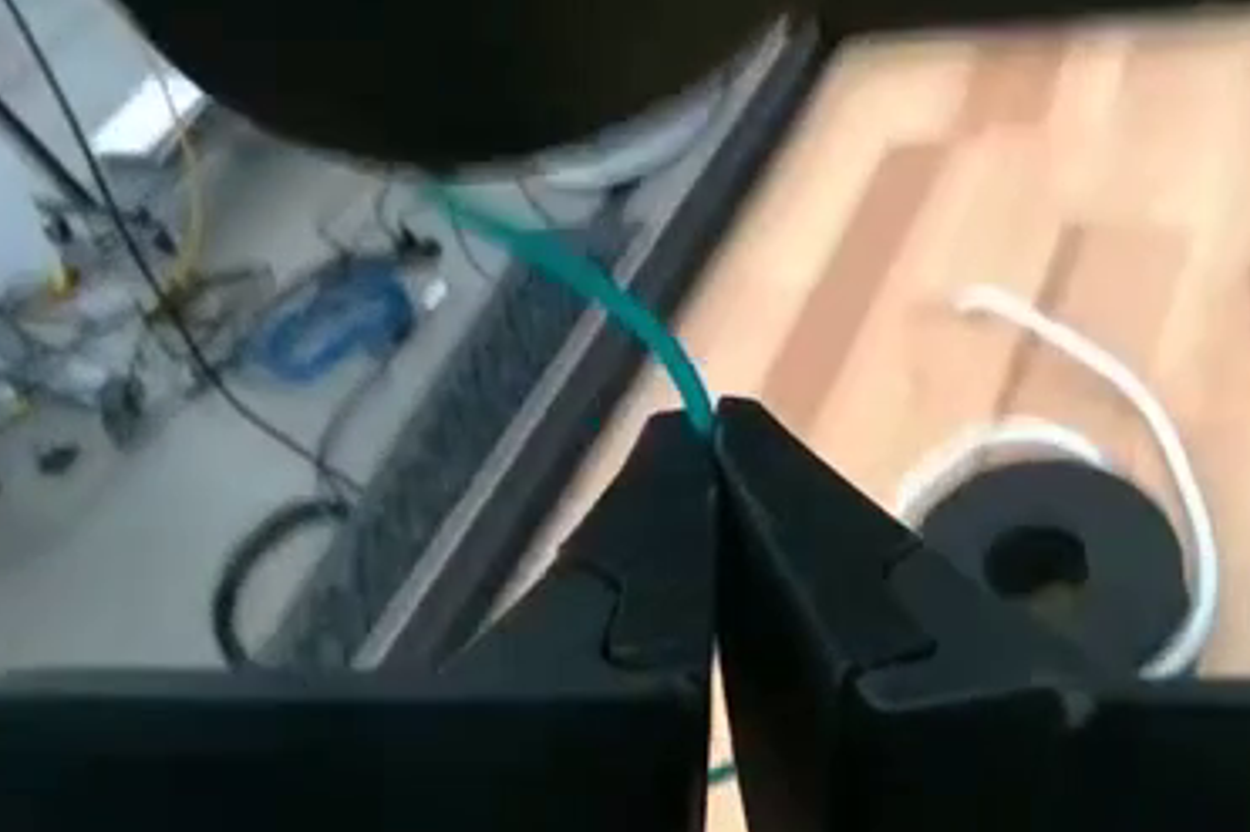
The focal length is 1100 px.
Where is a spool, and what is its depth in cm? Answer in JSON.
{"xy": [1046, 527], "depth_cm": 28.2}
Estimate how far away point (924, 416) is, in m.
0.366
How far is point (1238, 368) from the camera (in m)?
0.327
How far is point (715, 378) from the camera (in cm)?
41.9
